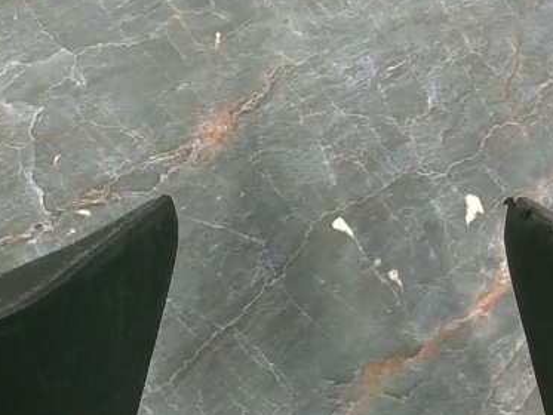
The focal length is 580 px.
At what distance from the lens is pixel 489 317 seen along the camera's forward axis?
0.191 m

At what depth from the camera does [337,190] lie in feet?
0.665

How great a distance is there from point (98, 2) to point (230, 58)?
56mm

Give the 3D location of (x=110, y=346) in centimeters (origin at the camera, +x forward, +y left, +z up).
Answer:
(11.5, 3.1, -2.6)

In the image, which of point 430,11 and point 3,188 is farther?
point 430,11

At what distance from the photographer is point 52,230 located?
0.198 m

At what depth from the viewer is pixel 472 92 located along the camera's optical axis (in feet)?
0.703

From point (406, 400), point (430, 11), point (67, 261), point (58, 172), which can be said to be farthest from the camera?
point (430, 11)

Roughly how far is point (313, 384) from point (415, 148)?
8.8 centimetres

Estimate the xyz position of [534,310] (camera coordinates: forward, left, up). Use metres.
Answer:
(0.124, -0.057, -0.023)

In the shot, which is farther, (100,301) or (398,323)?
(398,323)

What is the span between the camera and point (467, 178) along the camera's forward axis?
0.204 metres

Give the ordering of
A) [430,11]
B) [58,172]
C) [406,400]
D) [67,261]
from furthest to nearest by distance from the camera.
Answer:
1. [430,11]
2. [58,172]
3. [406,400]
4. [67,261]

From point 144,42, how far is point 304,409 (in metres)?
0.141

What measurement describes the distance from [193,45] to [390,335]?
12.7 cm

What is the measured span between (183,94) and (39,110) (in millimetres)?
49

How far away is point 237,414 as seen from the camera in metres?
0.183

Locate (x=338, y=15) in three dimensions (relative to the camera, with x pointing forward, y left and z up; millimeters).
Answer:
(223, -25, 76)

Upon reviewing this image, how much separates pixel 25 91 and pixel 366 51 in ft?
0.409

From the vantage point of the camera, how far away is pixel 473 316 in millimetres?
191

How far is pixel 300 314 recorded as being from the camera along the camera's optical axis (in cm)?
19.1

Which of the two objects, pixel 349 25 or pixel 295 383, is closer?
pixel 295 383

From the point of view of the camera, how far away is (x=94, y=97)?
0.212 meters
